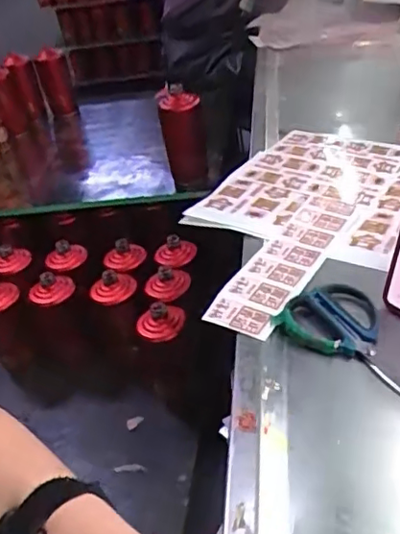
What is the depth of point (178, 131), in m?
1.133
